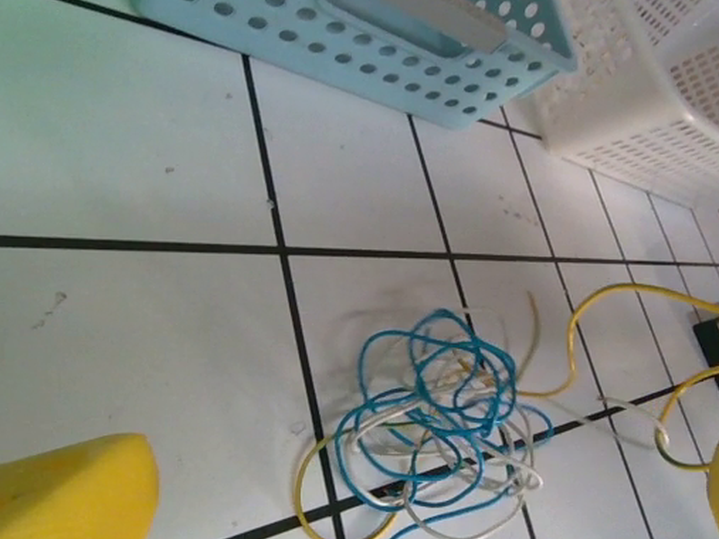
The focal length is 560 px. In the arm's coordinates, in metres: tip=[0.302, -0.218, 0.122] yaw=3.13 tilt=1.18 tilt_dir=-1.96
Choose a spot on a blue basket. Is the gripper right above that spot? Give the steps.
Blue basket: at (427, 16)
Where the gripper would land: (177, 531)
Error right in the picture ≈ 0.027 m
Error up in the picture ≈ 0.186 m
Picture right, in the arm's axes = (cos(yaw), sin(yaw)) = (cos(3.13), sin(3.13)) = (-1.000, 0.012)
Picture up, in the arm's axes = (-sin(yaw), cos(yaw)) = (-0.012, -1.000)
Move = error right × picture right + error up × picture up = 0.027 × (-1.000, 0.012) + 0.186 × (-0.012, -1.000) = (-0.029, -0.186) m
Target = tip + move = (0.302, -0.218) + (-0.029, -0.186) = (0.273, -0.404) m
Length of the move = √((-0.029)² + (-0.186)²) = 0.188 m
Lined up (within 0.02 m)? 0.188 ≥ 0.02, so no
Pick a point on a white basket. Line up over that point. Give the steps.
White basket: at (670, 108)
Where the gripper would land: (177, 531)
Error right in the picture ≈ 0.191 m
Error up in the picture ≈ 0.230 m
Picture right, in the arm's axes = (cos(yaw), sin(yaw)) = (cos(3.13), sin(3.13)) = (-1.000, 0.012)
Picture up, in the arm's axes = (-sin(yaw), cos(yaw)) = (-0.012, -1.000)
Move = error right × picture right + error up × picture up = 0.191 × (-1.000, 0.012) + 0.230 × (-0.012, -1.000) = (-0.194, -0.228) m
Target = tip + move = (0.302, -0.218) + (-0.194, -0.228) = (0.108, -0.446) m
Length of the move = √((-0.194)² + (-0.228)²) = 0.299 m
Lined up already (within 0.02 m)? 0.299 ≥ 0.02, so no
